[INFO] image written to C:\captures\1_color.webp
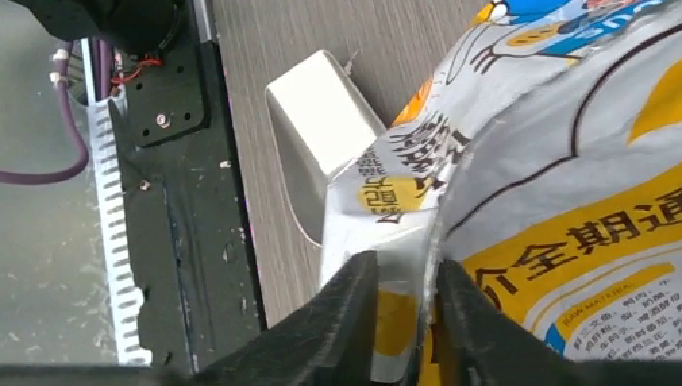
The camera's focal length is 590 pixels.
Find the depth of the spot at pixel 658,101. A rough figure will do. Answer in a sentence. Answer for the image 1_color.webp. The spot at pixel 658,101 sits about 135 millimeters away.
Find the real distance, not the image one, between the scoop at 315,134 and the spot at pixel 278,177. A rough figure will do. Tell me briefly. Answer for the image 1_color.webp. Best guess: 55 millimeters.
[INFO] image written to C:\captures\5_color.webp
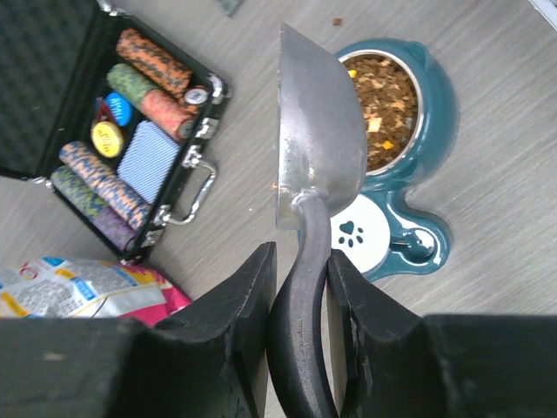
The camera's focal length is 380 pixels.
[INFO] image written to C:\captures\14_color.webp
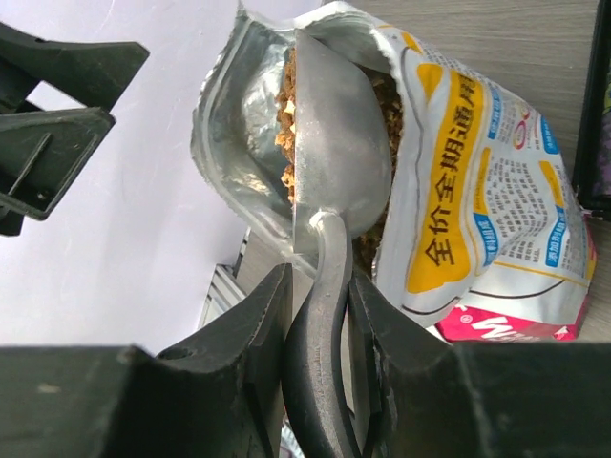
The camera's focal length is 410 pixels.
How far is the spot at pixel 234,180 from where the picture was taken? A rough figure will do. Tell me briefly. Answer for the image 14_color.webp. Maybe 283 millimeters.
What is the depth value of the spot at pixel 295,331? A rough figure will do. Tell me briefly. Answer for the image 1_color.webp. Somewhere near 96 millimeters.
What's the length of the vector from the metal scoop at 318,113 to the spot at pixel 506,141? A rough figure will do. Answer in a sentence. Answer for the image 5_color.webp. It comes to 295 millimeters.
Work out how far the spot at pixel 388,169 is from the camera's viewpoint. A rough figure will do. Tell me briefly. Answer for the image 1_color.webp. 156 millimeters or so.
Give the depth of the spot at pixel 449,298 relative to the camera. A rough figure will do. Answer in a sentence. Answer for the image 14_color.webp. It's 220 millimeters away.
